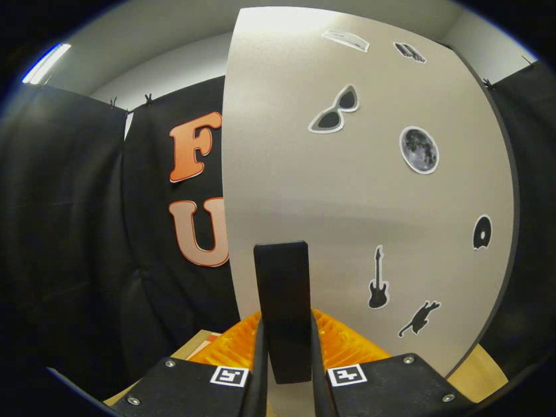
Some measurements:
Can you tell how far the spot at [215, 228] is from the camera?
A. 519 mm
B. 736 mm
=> B
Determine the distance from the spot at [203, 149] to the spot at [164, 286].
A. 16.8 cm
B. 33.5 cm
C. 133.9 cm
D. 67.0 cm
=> D
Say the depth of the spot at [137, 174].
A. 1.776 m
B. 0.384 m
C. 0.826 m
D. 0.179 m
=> C
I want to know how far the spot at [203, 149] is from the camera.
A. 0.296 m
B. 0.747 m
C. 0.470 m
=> B
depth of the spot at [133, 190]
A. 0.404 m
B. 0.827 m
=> B
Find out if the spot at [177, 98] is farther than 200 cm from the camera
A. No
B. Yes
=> A
